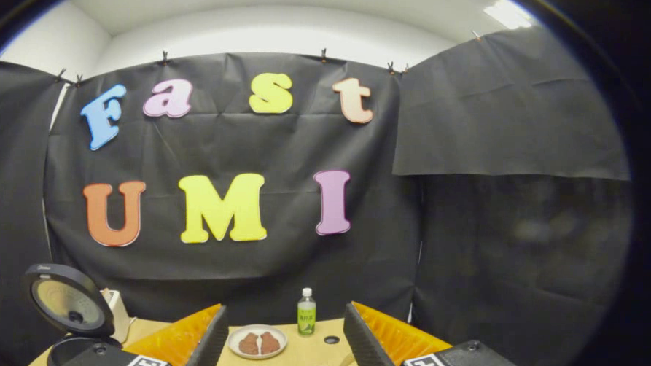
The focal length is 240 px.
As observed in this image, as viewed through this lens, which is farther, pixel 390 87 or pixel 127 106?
pixel 390 87

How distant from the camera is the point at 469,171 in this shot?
72.0 centimetres

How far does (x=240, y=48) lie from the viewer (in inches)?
40.17

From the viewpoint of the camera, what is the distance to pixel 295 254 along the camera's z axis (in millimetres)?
936

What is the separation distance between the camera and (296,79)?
106.7 centimetres

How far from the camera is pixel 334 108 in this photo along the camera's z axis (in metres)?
1.102

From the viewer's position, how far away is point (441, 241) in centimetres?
96.1

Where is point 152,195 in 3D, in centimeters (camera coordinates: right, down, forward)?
(-69.0, 3.4, 76.0)

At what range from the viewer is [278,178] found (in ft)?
3.186

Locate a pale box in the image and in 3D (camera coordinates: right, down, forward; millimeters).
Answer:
(117,314), at (-673, 474, 416)

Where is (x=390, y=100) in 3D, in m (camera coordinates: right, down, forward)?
(0.377, -0.526, 1.212)

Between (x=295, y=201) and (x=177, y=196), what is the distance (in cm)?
49.8

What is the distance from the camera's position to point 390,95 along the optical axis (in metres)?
1.223

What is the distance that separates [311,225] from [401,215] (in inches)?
17.89

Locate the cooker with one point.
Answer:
[70, 314]

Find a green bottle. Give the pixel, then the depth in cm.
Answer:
[307,312], 66.3 cm

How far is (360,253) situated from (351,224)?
0.160 m

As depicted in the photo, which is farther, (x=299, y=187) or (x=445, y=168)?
(x=299, y=187)

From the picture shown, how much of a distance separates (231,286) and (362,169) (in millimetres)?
827

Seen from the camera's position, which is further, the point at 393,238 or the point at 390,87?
the point at 390,87
